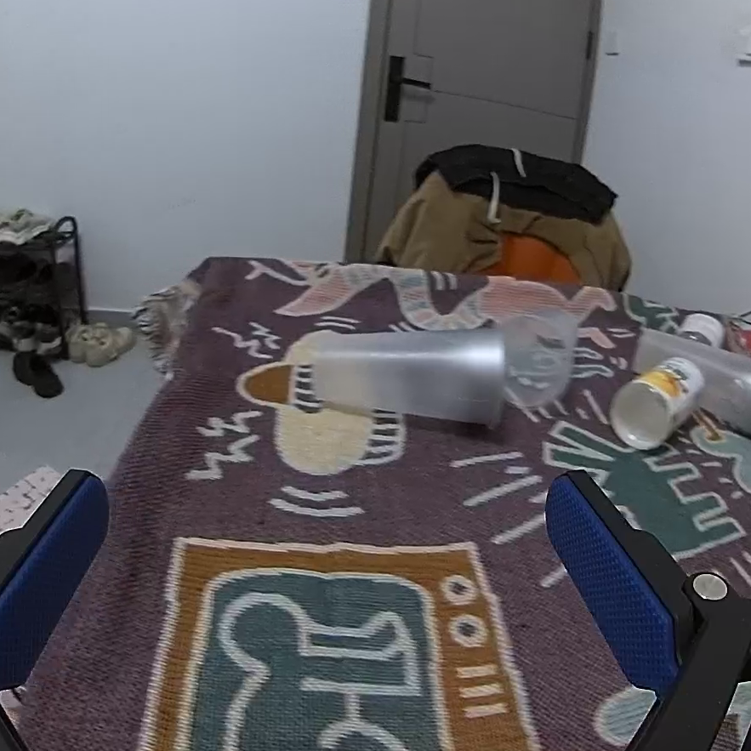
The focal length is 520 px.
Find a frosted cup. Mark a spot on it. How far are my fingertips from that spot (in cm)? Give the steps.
Where the fingertips would meet: at (322, 455), depth ≈ 13.1 cm
Frosted cup: at (444, 375), depth ≈ 39.9 cm
Forward = object depth - fingertip depth = 39.9 - 13.1 = 26.8 cm
Right of the fingertips ≈ 9.4 cm
Down from the fingertips ≈ 0.9 cm
Distance = √(forward² + right² + down²) = √(26.8² + 9.4² + 0.9²) = 28.4 cm
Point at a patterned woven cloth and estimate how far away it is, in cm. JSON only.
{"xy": [326, 621], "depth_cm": 24.7}
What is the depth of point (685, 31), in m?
1.110
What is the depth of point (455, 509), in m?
0.335
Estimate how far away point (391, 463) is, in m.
0.377
